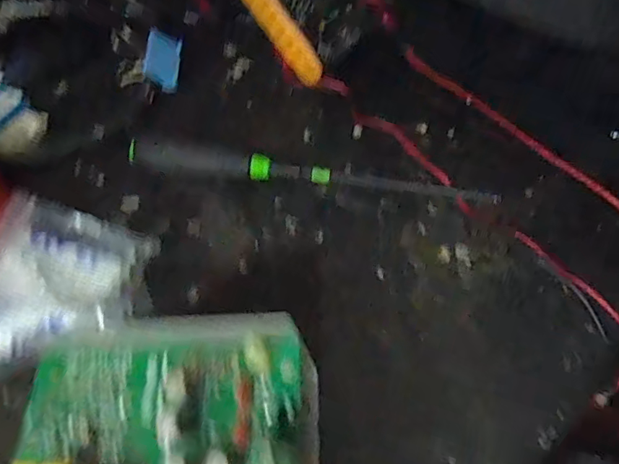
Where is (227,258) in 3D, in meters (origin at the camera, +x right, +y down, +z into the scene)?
(-0.049, 0.016, 0.298)

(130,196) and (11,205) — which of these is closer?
(11,205)

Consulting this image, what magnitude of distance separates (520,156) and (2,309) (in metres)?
0.323

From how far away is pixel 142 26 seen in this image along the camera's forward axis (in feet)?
1.308

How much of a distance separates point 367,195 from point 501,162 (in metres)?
0.087

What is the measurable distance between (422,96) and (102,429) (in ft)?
0.941

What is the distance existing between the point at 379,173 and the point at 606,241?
139mm

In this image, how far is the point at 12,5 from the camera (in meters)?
0.367

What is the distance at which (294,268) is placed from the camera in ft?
0.962

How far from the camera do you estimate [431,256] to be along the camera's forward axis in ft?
0.946

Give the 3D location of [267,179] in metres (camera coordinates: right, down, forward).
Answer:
(-0.027, -0.034, 0.322)

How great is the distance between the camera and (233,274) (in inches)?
11.49

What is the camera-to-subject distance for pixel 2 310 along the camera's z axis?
28.1 cm

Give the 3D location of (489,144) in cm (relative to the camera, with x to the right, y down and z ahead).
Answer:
(11.7, -5.7, 31.8)

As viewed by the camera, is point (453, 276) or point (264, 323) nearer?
point (264, 323)

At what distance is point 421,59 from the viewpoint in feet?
1.192

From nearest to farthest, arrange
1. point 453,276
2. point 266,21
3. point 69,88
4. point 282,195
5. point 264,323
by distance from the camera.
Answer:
point 264,323, point 453,276, point 282,195, point 266,21, point 69,88

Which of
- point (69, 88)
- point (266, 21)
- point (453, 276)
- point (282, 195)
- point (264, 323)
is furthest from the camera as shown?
point (69, 88)

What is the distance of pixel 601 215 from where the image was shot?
0.930ft

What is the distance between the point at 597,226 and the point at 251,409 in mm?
228

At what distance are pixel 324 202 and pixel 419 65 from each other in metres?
0.138

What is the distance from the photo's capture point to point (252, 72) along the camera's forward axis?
1.315ft

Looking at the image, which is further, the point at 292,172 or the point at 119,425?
the point at 292,172
